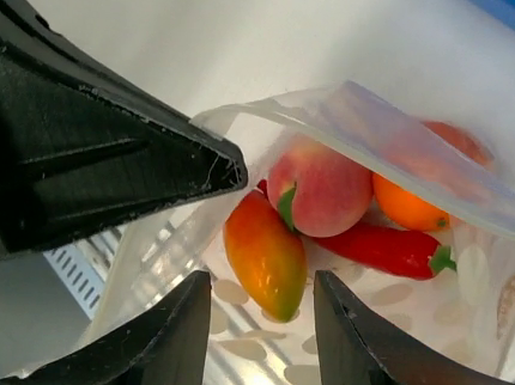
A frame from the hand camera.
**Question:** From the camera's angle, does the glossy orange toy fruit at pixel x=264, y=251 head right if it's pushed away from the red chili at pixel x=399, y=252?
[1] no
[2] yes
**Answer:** 1

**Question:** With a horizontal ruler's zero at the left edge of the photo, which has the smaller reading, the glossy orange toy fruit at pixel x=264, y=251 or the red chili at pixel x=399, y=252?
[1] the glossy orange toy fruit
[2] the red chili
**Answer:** 1

